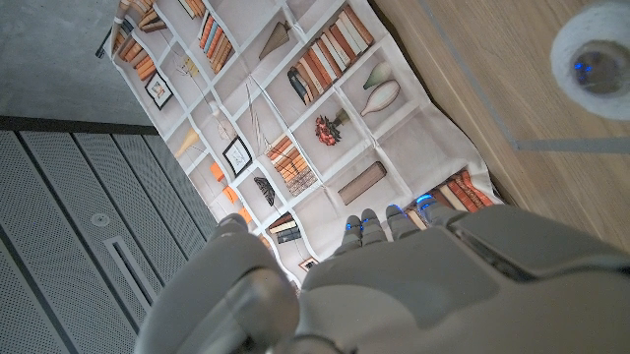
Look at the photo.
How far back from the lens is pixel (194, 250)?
In this image, the depth of pixel (194, 250) is roughly 1.480 meters.
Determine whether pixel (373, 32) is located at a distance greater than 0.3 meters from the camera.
Yep
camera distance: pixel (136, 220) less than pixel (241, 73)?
Nope
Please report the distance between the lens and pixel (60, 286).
Pixel (60, 286) has a depth from the camera of 0.918 meters.
